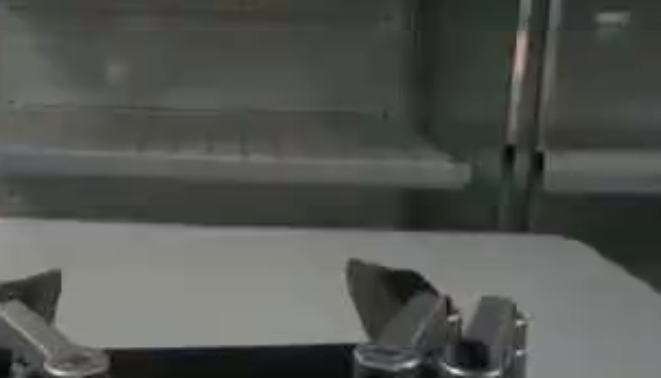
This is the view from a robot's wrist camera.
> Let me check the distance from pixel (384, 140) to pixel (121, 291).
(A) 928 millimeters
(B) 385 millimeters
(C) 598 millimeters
A
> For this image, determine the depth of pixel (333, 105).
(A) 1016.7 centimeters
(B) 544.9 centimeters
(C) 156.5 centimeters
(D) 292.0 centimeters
C
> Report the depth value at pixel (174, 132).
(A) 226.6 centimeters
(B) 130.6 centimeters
B
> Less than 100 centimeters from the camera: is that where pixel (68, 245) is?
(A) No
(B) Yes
B
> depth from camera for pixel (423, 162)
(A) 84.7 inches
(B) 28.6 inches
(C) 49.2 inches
C
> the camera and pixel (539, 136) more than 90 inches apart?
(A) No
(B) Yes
A
